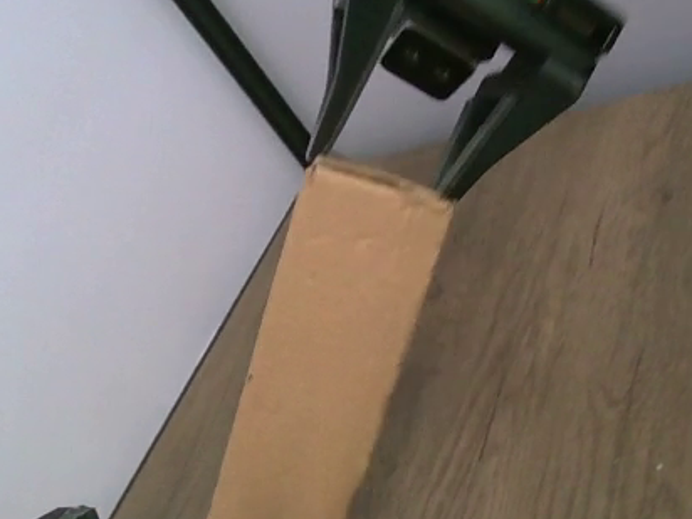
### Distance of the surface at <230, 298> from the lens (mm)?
Looks like 873 mm.

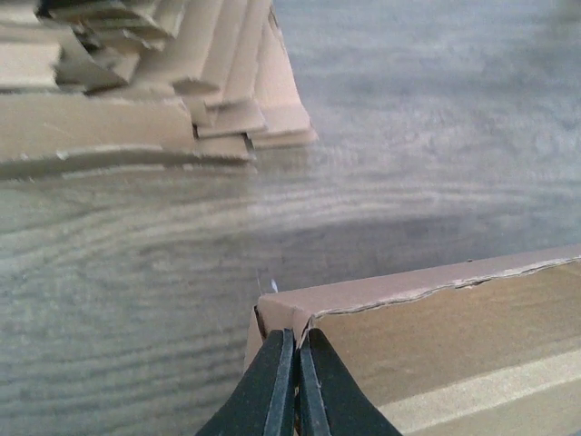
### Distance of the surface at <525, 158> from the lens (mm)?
Looks like 356 mm.

